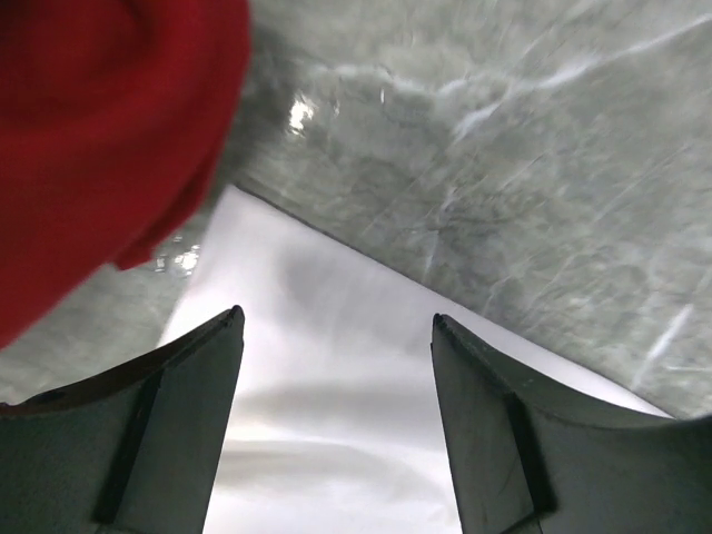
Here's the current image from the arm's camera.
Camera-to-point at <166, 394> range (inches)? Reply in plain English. The estimated depth of the point at <166, 394> from the camera is 3.6 inches.
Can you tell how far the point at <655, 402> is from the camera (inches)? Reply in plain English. Relative to the camera, the point at <655, 402> sits at a depth of 8.7 inches.
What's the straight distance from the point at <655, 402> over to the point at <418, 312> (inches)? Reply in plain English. Measured in 3D, the distance from the point at <655, 402> to the point at <418, 312> is 5.4 inches.
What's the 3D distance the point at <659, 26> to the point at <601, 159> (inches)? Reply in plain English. The point at <659, 26> and the point at <601, 159> sit about 2.1 inches from each other.
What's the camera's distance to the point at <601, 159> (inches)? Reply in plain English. The point at <601, 159> has a depth from the camera of 7.3 inches.
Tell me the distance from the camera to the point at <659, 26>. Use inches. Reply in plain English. The camera's distance to the point at <659, 26> comes out to 6.7 inches.
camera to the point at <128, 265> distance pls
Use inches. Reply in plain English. The camera is separated from the point at <128, 265> by 5.6 inches.
